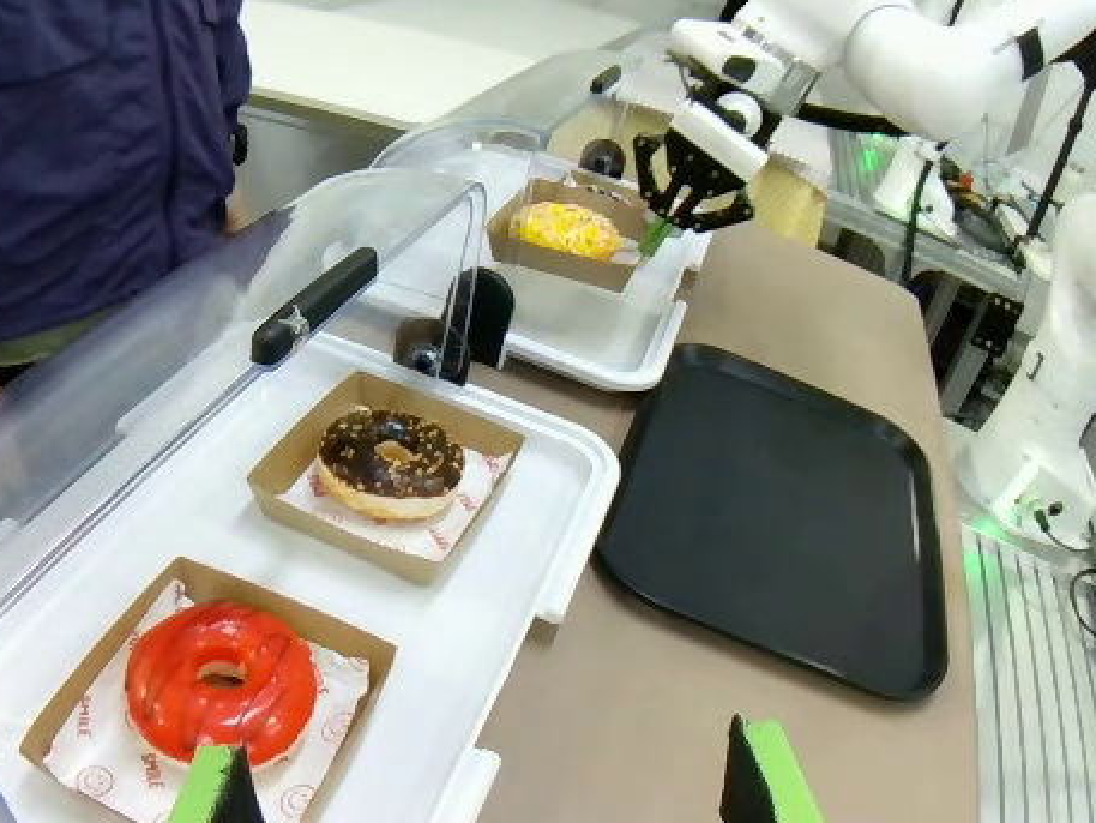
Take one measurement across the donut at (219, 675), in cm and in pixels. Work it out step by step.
Actual span ≈ 9.2 cm
Opposite edges: (128, 677), (317, 689)
Span in the image = sqrt((317 - 128)^2 + (689 - 677)^2) = 189 px
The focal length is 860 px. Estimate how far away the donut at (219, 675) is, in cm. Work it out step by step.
Depth = focal length * actual span / span in the image = 860 * 9.2 / 189 = 41.9 cm
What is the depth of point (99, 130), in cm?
54.6
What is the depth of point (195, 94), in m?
0.623
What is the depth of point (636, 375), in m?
0.683
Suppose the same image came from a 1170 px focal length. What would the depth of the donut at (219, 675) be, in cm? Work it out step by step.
Depth = focal length * actual span / span in the image = 1170 * 9.2 / 189 = 57.0 cm
